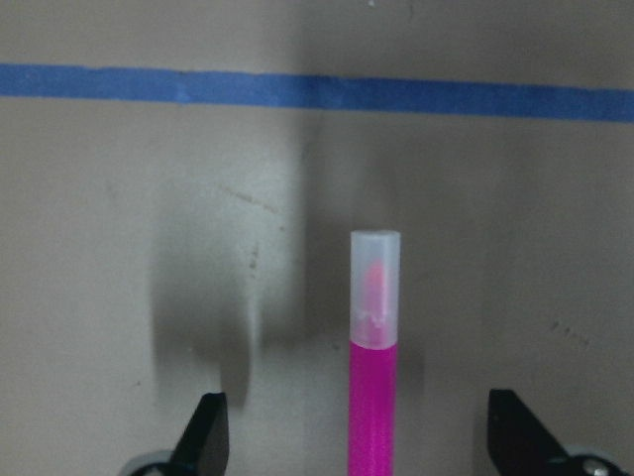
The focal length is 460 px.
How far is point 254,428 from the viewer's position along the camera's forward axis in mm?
171

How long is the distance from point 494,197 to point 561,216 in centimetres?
2.4

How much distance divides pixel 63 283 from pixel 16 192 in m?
0.034

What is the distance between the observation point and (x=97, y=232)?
0.513ft

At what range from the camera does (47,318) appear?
162 mm

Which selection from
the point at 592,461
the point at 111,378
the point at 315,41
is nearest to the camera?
the point at 592,461

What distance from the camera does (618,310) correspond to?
0.162m

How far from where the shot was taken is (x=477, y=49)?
144 mm

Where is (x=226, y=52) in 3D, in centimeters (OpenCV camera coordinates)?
(-3.1, -5.8, 14.4)

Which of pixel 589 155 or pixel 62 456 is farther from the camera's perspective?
pixel 62 456

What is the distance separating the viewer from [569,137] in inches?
5.90

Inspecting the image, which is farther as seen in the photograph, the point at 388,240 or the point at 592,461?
the point at 388,240

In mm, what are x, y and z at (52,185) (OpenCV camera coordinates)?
(-90, -17, 153)

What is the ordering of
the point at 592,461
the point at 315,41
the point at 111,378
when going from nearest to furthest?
the point at 592,461 → the point at 315,41 → the point at 111,378

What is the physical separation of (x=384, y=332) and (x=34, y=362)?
125mm

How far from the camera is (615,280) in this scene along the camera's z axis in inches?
6.30

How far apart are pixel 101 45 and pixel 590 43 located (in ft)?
0.501

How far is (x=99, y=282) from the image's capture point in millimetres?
160

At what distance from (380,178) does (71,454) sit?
0.498ft

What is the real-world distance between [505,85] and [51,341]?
0.580ft

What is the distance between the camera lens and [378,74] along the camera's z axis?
14.6 centimetres

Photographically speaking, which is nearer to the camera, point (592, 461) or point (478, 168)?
point (592, 461)

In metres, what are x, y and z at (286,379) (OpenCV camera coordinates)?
(-0.014, 0.051, 0.167)
